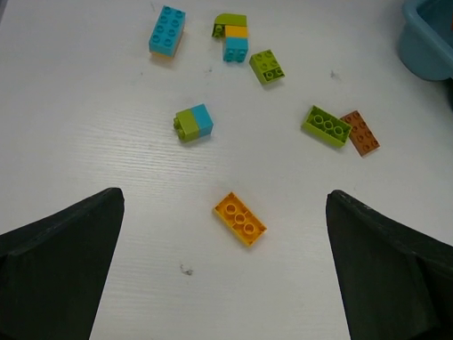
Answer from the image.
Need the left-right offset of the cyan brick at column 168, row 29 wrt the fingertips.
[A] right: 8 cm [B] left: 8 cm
B
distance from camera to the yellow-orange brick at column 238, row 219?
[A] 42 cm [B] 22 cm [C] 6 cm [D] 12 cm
A
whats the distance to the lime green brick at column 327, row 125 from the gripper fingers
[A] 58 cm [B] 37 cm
B
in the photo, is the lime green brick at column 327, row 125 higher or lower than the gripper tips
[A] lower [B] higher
B
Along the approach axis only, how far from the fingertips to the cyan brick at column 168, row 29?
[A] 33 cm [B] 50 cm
A
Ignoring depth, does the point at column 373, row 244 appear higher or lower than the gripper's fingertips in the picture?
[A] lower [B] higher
A
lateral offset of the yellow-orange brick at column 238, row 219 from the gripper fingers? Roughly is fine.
right: 1 cm
